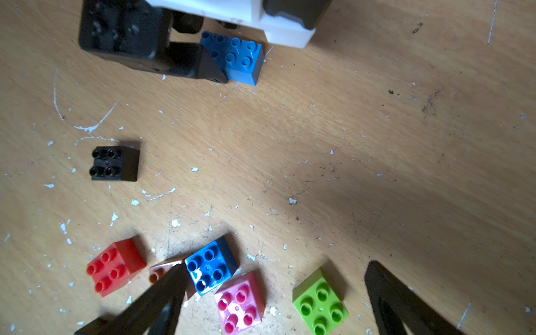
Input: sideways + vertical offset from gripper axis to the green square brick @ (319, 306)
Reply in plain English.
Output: Go 36 mm to the right and 67 mm down.
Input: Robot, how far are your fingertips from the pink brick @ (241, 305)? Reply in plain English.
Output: 80 mm in a straight line.
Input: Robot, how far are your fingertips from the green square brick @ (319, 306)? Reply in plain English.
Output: 79 mm in a straight line.
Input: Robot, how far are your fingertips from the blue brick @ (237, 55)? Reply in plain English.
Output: 178 mm in a straight line.
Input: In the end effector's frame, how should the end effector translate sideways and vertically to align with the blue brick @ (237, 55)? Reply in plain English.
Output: To line the gripper up with the blue brick @ (237, 55) in its own frame, it should move 35 mm to the left and 96 mm up.
